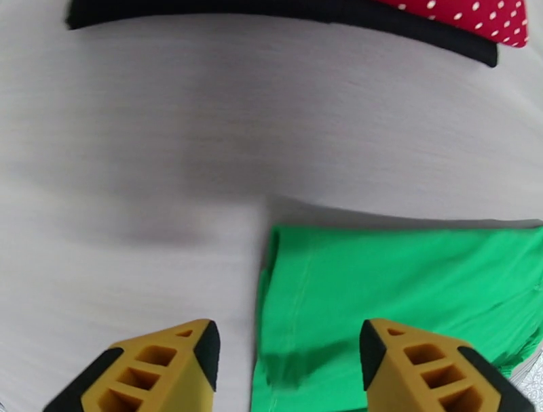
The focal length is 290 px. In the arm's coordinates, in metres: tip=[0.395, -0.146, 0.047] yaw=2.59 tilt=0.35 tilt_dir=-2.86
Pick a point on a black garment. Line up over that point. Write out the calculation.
Black garment: at (272, 11)
Spot straight below the gripper: (265, 286)
Error right in the picture ~ 0.002 m
Error up in the picture ~ 0.120 m
Picture right, in the arm's axes = (cos(yaw), sin(yaw)) = (cos(2.59), sin(2.59)) = (-0.852, 0.524)
Picture up, in the arm's axes = (-sin(yaw), cos(yaw)) = (-0.524, -0.852)
Move = error right * picture right + error up * picture up = 0.002 * (-0.852, 0.524) + 0.120 * (-0.524, -0.852) = (-0.065, -0.101) m
Goal = tip + move = (0.395, -0.146) + (-0.065, -0.101) = (0.330, -0.247) m
Length of the move = sqrt((-0.065)**2 + (-0.101)**2) = 0.120 m
Lined up before the move (within 0.02 m)? 0.120 >= 0.02, so no
